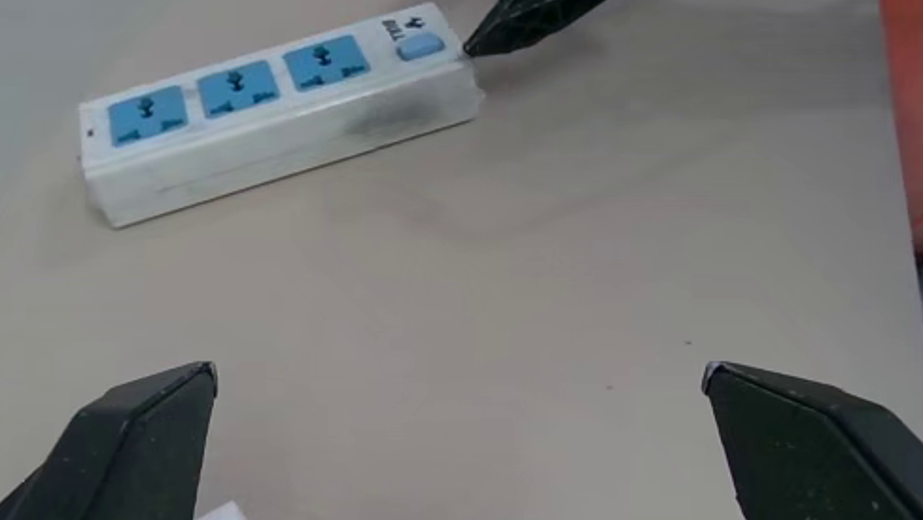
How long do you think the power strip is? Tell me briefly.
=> Somewhere around 16.9 centimeters.
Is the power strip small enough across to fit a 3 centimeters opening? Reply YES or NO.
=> NO.
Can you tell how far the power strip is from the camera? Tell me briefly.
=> 31.5 centimeters.
